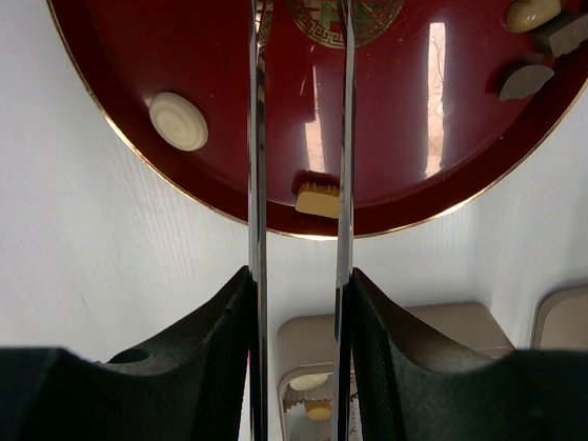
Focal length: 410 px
true length of the cream disc:
1.5 inches
the cream heart z distance from camera:
9.0 inches
width of the cream disc in scene:
1.0 inches
the cream disc z distance from camera:
9.5 inches
